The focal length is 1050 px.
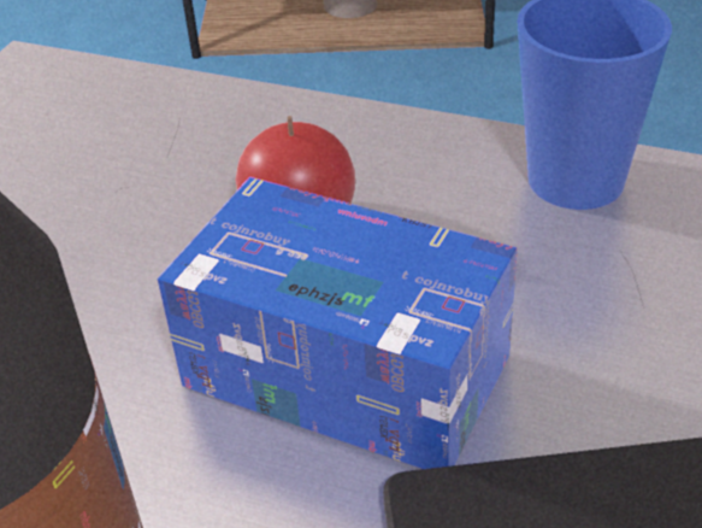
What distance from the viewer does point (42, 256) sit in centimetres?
24.1

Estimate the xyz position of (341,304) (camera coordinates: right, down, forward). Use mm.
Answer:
(-4, 16, 410)

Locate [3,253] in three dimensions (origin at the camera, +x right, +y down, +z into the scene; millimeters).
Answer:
(-74, -2, 227)

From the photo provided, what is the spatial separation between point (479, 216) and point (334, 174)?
0.284 feet

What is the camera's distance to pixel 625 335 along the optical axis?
1.574 feet

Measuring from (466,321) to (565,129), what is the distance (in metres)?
0.157

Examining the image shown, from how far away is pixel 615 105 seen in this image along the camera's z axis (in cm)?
49.9

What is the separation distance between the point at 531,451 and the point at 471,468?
34mm

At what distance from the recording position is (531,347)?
1.565 ft

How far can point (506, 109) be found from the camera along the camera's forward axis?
1963 mm

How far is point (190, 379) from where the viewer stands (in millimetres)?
463

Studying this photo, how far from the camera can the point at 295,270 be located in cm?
42.6

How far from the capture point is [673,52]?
2.090 meters
